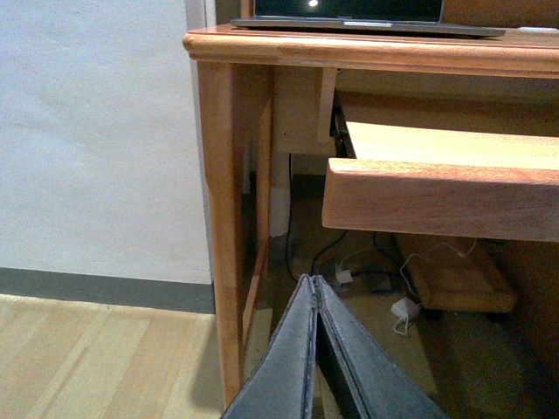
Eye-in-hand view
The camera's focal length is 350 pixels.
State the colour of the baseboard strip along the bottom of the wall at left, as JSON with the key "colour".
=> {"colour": "grey"}
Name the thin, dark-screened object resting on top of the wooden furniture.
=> A laptop
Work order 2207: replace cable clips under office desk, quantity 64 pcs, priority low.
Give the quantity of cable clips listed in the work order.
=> 64 pcs
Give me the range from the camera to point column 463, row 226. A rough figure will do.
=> 0.24 m.
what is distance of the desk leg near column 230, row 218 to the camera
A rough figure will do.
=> 0.47 m.
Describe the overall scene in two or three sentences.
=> A wooden desk with a pulled-out drawer or keyboard tray stands on a light floor beside a pale wall. An open laptop sits on top of the desk, and cables and adapters lie in the shadowed space underneath. A dark, pointed part of the gripper reaches in from the bottom of the view.
